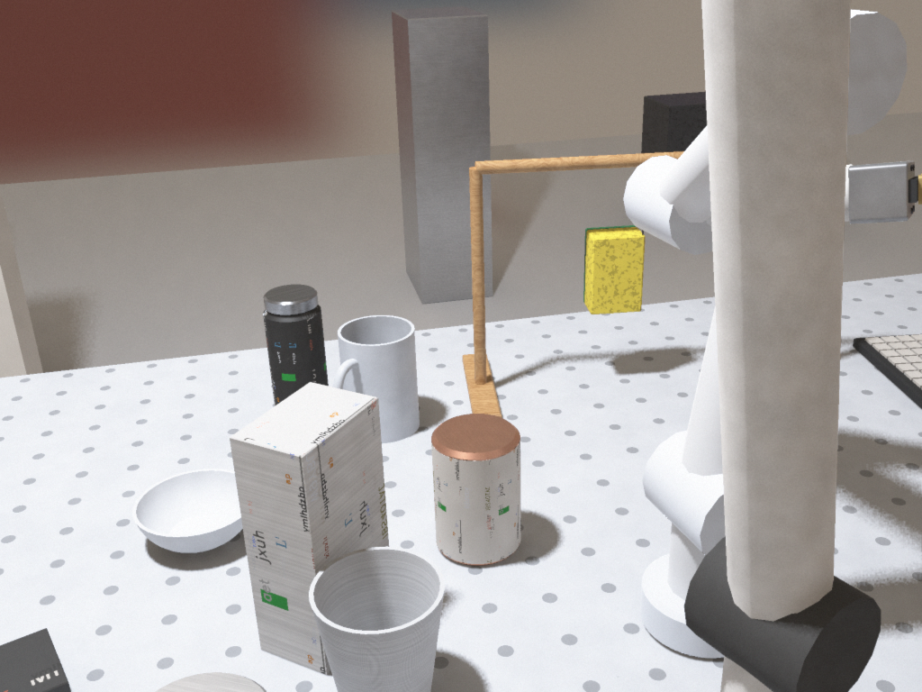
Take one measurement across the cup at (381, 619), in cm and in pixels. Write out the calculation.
True span ≈ 8.0 cm
Opposite edges: (315, 619), (439, 619)
Span in pixels = 439 - 315 = 124 px
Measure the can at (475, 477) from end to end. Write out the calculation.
True span ≈ 12.6 cm
Opposite edges: (475, 413), (477, 565)
Span in pixels = √((477 - 475)² + (565 - 413)²) = 152 px
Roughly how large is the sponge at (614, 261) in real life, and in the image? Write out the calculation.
True span ≈ 9.6 cm
Opposite edges: (613, 312), (615, 226)
Span in pixels = √((615 - 613)² + (312 - 226)²) = 86 px
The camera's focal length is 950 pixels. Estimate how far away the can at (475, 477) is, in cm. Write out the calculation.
Distance = focal length × true span / span in pixels = 950 × 12.6 / 152 = 78.8 cm
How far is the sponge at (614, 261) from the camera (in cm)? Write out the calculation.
Distance = focal length × true span / span in pixels = 950 × 9.6 / 86 = 106.0 cm
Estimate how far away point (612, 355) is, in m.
1.175
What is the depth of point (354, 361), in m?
0.955
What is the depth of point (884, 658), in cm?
69.1
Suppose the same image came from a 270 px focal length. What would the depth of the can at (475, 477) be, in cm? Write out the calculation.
Distance = focal length × true span / span in pixels = 270 × 12.6 / 152 = 22.4 cm
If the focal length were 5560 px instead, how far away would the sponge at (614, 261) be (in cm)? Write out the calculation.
Distance = focal length × true span / span in pixels = 5560 × 9.6 / 86 = 620.7 cm
